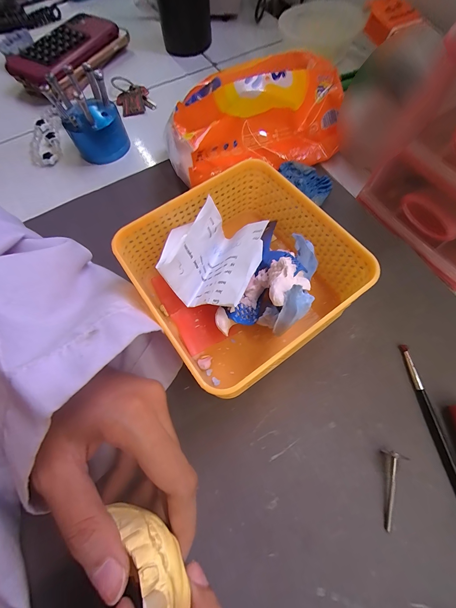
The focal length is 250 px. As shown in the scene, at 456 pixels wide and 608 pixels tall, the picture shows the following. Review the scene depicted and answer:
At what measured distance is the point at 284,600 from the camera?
0.477 ft

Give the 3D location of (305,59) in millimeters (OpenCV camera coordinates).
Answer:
(79, -246, 257)

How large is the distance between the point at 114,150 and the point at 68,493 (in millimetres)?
310

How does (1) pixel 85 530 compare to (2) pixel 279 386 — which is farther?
(2) pixel 279 386

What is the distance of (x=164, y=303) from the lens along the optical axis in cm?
20.6

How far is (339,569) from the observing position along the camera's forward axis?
149 mm

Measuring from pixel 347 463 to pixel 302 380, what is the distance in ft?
0.191

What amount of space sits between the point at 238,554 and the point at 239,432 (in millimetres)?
66

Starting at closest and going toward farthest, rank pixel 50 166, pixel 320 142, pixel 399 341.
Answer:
pixel 399 341 → pixel 320 142 → pixel 50 166

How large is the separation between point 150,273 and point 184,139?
0.385ft

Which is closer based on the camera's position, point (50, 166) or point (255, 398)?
point (255, 398)

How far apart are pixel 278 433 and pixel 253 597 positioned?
0.086m

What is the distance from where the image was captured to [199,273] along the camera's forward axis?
0.652 feet

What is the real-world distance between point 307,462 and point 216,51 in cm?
54.6

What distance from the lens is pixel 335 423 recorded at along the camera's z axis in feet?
0.586

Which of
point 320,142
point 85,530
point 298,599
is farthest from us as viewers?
point 320,142

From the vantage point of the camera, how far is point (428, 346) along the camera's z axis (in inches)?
7.75

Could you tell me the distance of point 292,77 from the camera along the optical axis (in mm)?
225

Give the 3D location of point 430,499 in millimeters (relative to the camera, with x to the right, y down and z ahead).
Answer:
(127, 122, 159)

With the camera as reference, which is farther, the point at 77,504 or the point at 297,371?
the point at 297,371

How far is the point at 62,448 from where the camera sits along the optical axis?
12.3cm

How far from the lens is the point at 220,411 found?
0.611 ft

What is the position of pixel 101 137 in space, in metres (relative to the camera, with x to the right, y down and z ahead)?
(-0.134, -0.176, 0.270)
